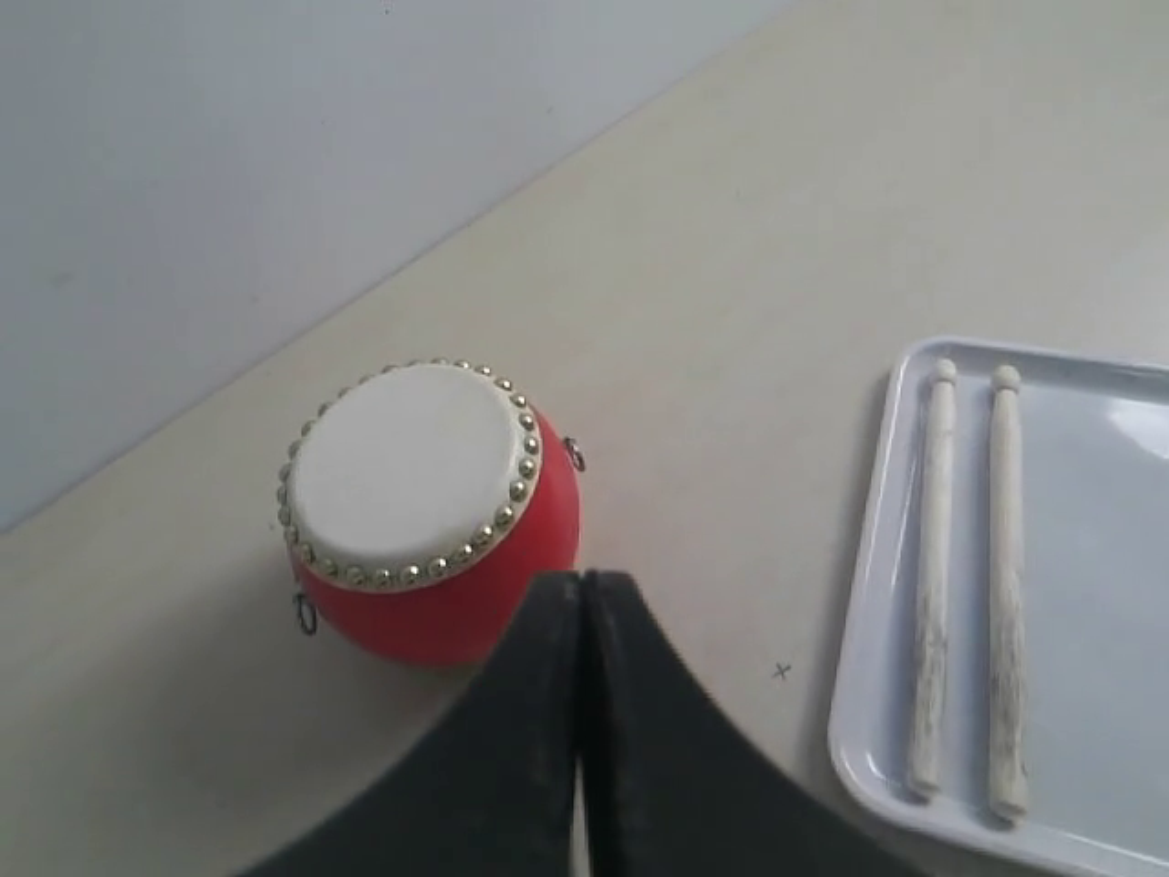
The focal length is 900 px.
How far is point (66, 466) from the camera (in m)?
0.58
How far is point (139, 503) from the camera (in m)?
0.57
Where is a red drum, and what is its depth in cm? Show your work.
Pixel: (428, 494)
Endpoints: (321, 614), (528, 402)
Span in pixels = sqrt((528 - 321)^2 + (614 - 402)^2) = 296 px
Real span ≈ 13.5 cm
Depth = focal length * real span / span in pixels = 900 * 13.5 / 296 = 41.0 cm
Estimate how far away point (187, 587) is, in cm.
52.3
